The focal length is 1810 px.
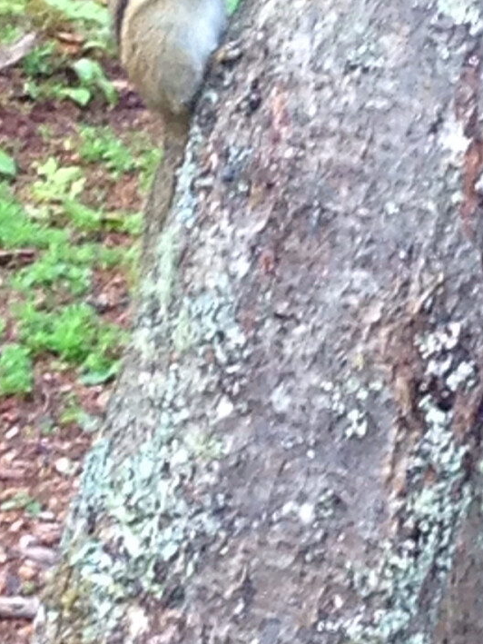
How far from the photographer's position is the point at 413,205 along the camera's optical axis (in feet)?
7.70

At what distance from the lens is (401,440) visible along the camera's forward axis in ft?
7.87

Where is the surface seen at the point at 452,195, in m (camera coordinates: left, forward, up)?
(-0.27, 2.34, 0.16)

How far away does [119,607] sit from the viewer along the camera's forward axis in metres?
2.62

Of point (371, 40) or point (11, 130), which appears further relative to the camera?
point (11, 130)

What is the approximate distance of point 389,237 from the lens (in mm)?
2361

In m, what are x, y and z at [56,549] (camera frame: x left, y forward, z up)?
(0.41, 4.05, -0.51)

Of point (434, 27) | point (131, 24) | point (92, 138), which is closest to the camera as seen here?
point (434, 27)

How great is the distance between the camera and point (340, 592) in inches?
96.3

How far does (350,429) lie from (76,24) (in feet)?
13.6

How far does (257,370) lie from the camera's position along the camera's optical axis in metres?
2.44

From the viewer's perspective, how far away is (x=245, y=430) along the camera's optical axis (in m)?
2.46

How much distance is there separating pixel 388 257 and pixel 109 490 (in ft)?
1.93

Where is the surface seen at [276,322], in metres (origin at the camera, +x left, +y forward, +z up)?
(-0.05, 2.42, 0.00)

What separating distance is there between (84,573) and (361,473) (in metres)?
0.51

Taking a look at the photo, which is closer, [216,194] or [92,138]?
[216,194]

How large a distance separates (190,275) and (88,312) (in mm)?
2455

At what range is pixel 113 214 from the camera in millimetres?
5397

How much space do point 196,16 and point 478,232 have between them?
138 cm

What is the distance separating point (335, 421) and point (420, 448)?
12cm

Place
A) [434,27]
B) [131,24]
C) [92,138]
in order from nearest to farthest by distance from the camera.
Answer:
[434,27]
[131,24]
[92,138]

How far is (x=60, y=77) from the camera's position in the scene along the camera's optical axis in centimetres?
608

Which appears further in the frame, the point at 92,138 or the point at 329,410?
the point at 92,138
